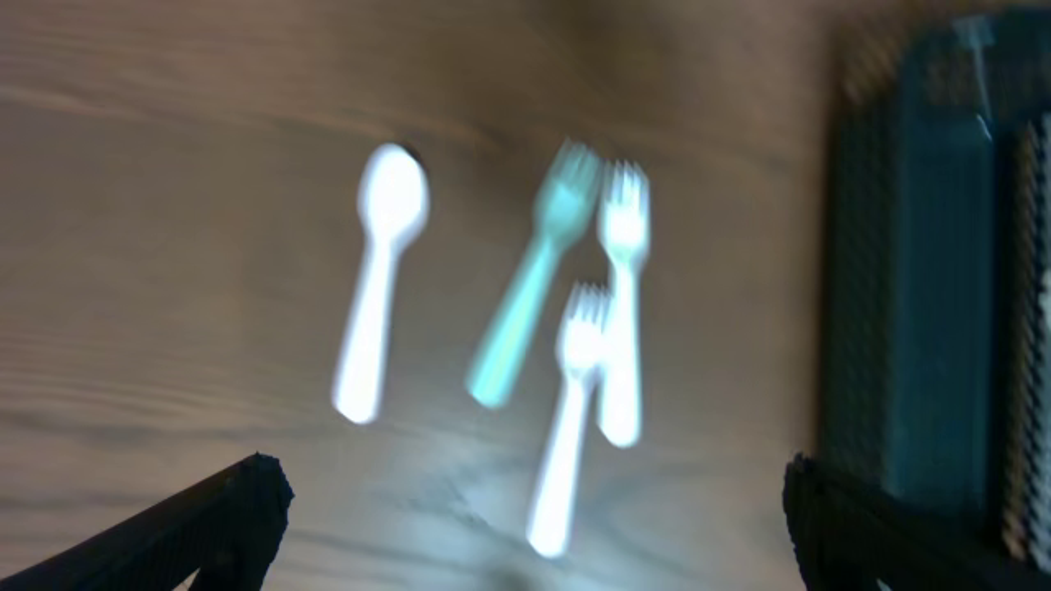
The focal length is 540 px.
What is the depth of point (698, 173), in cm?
32.5
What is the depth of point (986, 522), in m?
0.317
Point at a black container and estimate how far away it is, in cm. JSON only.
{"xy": [936, 279], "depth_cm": 31.9}
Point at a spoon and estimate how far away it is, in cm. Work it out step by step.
Location: (380, 279)
Edges: (365, 423), (400, 146)
Span in pixels = sqrt((400 - 365)^2 + (423 - 146)^2) = 279 px
Real span ≈ 16.9 cm
Distance from the camera = focal length * real span / span in pixels = 540 * 16.9 / 279 = 32.7 cm
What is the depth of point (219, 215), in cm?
32.3
